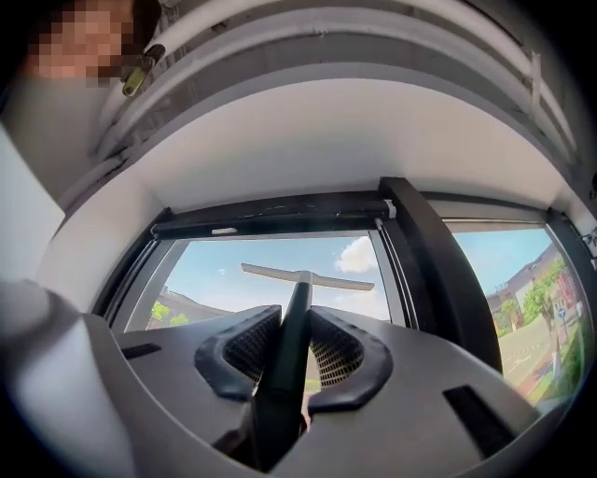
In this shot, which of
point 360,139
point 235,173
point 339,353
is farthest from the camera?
point 235,173

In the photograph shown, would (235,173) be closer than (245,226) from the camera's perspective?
No

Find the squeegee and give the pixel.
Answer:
(304, 278)

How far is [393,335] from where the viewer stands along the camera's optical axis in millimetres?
55

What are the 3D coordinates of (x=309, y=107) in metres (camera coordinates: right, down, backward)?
(0.032, -0.299, -0.257)

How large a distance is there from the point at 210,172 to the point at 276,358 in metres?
0.517

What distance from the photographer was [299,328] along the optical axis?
3.76 inches

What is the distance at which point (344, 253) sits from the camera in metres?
0.349

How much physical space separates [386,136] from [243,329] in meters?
0.449

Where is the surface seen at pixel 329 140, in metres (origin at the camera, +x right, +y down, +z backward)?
(0.086, -0.244, -0.309)

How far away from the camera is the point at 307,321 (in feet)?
0.333

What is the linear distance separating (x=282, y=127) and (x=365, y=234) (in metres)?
0.346

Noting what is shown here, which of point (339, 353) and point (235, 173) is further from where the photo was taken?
point (235, 173)

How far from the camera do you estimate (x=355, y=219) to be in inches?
11.65

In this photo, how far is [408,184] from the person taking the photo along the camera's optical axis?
309mm

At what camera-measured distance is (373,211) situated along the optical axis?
284 mm

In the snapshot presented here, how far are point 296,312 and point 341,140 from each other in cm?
38.1

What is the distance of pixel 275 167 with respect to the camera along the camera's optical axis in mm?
380
